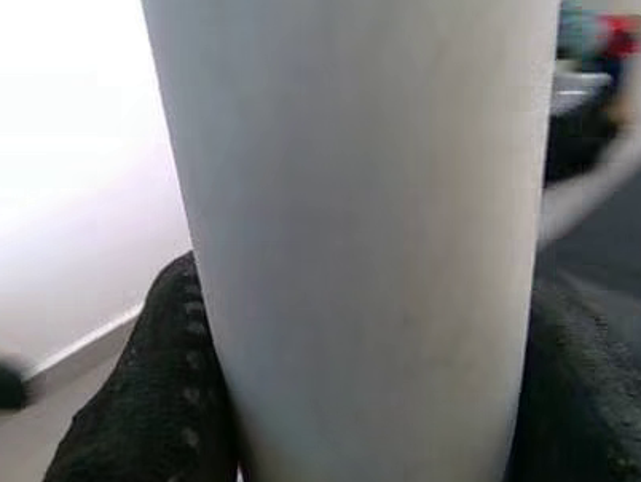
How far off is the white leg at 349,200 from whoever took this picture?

About 5.3 cm

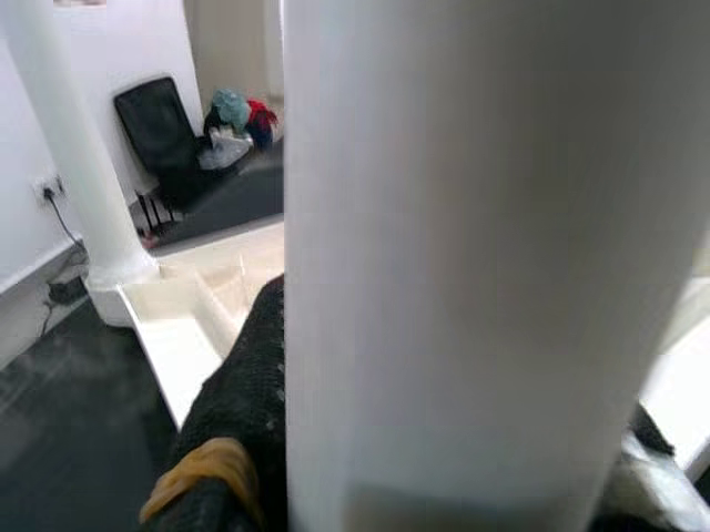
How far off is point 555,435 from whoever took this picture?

About 6.2 cm

